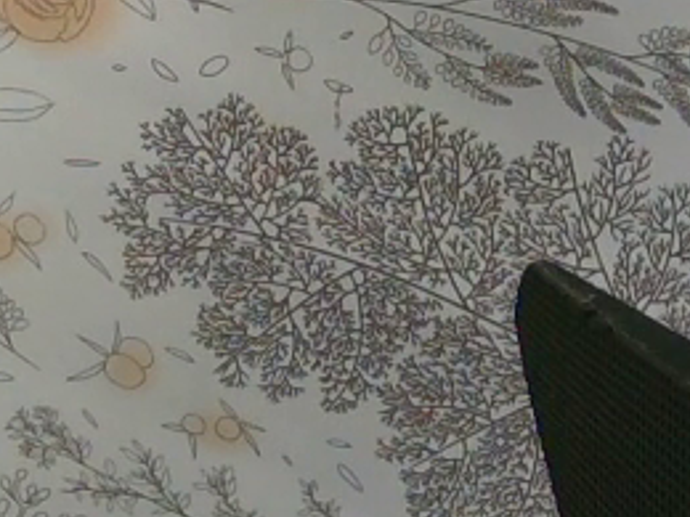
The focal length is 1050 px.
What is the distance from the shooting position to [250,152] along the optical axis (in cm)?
24.6

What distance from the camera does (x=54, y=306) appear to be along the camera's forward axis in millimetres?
265

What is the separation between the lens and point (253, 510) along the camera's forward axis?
279 millimetres

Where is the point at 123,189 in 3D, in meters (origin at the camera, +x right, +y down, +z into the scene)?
(-0.055, -0.017, 0.252)

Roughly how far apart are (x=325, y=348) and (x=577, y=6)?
10.0 cm

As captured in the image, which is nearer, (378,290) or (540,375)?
(540,375)

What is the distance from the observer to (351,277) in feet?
0.83

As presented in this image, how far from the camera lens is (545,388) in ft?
0.47

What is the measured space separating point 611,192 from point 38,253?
139mm

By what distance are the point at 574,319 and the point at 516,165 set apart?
11.3 centimetres

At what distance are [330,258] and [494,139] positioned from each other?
0.157 ft

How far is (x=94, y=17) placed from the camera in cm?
23.8

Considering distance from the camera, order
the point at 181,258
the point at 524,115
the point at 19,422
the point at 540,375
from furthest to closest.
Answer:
1. the point at 19,422
2. the point at 181,258
3. the point at 524,115
4. the point at 540,375

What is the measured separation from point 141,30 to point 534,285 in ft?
0.42

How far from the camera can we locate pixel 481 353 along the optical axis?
257mm

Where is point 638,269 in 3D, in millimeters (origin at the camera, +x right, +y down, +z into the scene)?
(66, 2, 245)

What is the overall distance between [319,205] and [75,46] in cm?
7.0

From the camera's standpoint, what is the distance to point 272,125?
9.56 inches

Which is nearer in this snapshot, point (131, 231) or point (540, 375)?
point (540, 375)

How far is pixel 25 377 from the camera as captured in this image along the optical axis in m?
0.27

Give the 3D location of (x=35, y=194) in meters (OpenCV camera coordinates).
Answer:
(-0.078, -0.016, 0.255)

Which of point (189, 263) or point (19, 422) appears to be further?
point (19, 422)

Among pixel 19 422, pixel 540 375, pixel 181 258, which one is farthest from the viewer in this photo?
pixel 19 422
